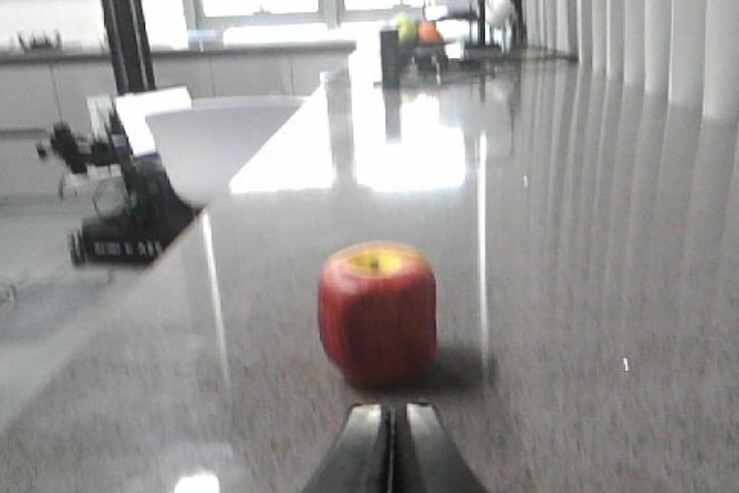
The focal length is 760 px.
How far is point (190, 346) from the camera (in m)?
0.483
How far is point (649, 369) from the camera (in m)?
0.426
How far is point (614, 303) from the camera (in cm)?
51.8
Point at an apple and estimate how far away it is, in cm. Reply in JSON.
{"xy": [375, 285], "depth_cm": 40.0}
